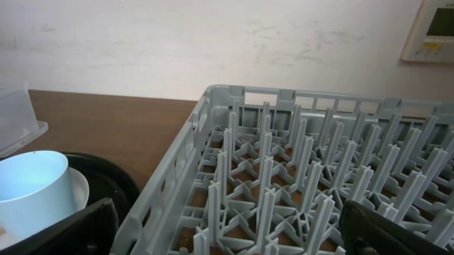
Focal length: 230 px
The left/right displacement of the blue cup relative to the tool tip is 173 millimetres left.
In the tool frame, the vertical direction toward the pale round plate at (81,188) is down.
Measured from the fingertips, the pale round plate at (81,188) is 291 millimetres away.
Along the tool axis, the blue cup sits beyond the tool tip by 91 millimetres.
